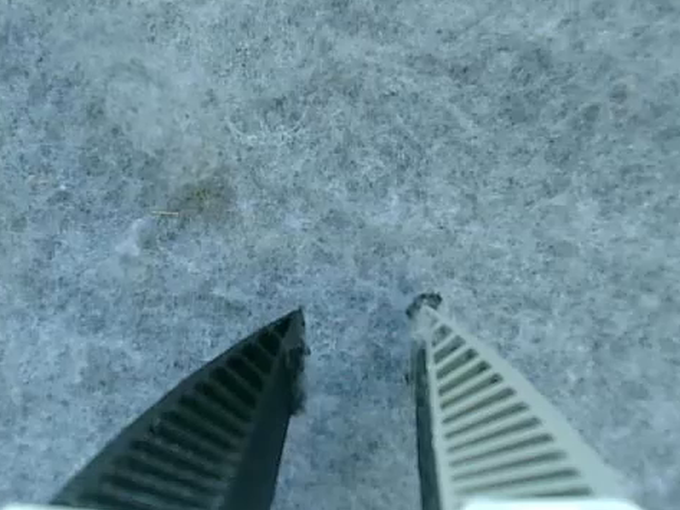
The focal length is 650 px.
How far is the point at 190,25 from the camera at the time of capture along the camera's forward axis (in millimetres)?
141

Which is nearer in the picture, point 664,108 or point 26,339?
point 664,108

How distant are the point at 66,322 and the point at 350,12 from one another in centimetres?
9.1

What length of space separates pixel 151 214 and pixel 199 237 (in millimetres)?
12

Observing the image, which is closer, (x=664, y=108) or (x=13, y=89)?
(x=664, y=108)

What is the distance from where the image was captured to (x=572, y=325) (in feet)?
0.410

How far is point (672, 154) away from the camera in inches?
4.84

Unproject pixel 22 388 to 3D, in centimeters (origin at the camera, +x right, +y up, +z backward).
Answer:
(-7.1, -3.0, -14.5)

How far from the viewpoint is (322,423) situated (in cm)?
13.3

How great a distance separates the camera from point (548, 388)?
4.94 inches

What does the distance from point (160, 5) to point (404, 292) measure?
0.083 metres

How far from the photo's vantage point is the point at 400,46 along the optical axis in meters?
0.133

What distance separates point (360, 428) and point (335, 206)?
0.149 ft

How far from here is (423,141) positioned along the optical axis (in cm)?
13.1

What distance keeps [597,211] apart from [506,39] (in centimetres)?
3.8

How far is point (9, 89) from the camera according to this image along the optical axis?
14.9cm

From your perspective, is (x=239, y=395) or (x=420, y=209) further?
(x=420, y=209)

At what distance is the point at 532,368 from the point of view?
126 mm

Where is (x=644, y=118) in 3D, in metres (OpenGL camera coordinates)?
(0.058, 0.026, -0.124)

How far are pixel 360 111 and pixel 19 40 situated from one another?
0.083m

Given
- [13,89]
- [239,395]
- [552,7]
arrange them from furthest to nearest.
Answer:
1. [13,89]
2. [552,7]
3. [239,395]

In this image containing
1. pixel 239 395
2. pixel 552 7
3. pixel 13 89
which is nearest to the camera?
pixel 239 395

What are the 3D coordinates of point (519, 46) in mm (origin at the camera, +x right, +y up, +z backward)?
(36, 41, -129)
